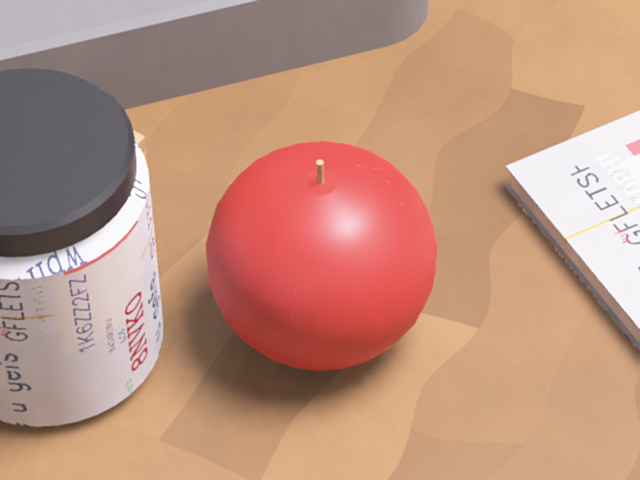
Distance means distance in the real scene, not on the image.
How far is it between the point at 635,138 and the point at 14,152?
259 millimetres

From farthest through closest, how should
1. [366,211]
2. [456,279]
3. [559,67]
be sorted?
[559,67] > [456,279] > [366,211]

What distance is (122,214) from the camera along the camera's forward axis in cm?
75.7

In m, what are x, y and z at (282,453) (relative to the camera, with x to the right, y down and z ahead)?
(-0.013, 0.075, 0.802)

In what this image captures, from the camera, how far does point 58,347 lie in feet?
2.53

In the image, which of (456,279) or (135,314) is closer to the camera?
(135,314)

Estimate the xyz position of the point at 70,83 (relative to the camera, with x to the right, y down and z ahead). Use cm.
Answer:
(-8.5, -5.3, 77.5)

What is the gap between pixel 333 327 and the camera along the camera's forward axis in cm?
78.0

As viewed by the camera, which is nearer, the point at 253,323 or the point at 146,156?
the point at 253,323

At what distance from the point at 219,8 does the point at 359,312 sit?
0.17 metres

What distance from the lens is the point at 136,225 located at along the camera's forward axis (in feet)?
2.50

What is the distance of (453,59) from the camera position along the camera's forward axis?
932 millimetres

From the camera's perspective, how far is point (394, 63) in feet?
3.05

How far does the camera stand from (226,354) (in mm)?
831

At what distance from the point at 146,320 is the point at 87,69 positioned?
0.14 meters

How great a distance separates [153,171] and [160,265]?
0.160 feet

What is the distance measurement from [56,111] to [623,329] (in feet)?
0.74

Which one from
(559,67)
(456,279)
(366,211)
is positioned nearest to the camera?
(366,211)

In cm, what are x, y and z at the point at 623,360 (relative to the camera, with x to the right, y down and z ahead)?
(11.0, 4.4, 82.7)

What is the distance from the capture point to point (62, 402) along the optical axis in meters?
0.80

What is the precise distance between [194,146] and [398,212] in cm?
14.1

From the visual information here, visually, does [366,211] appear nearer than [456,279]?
Yes

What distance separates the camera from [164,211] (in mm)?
878
